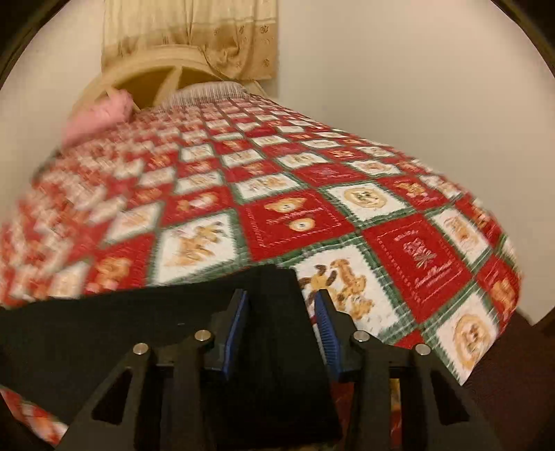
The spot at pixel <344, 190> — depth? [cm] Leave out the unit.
25.2
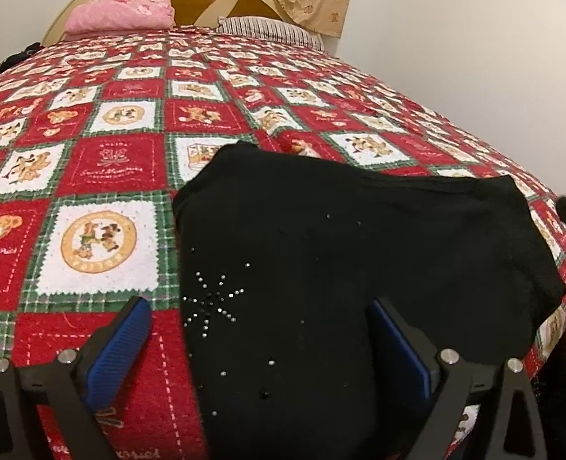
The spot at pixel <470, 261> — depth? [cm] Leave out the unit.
13.8
